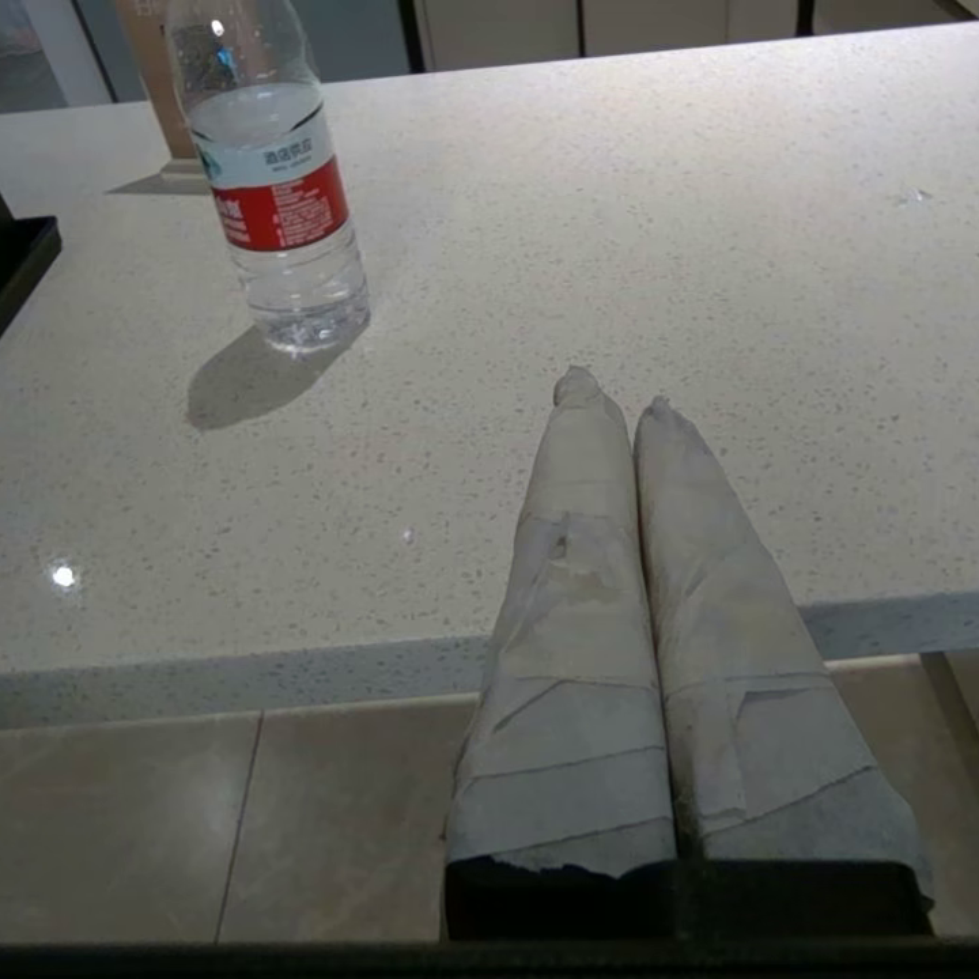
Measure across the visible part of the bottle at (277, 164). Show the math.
Real span ≈ 6.1 cm
Edge pixels: (210, 185), (333, 147)
Span in pixels = √((333 - 210)² + (185 - 147)²) = 129 px
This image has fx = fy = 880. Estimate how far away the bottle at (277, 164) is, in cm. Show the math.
Depth = focal length · real span / span in pixels = 880 · 6.1 / 129 = 41.6 cm
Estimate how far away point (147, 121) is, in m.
0.714
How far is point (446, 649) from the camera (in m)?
0.331
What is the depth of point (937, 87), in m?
0.649
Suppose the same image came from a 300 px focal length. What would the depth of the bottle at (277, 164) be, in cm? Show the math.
Depth = focal length · real span / span in pixels = 300 · 6.1 / 129 = 14.2 cm
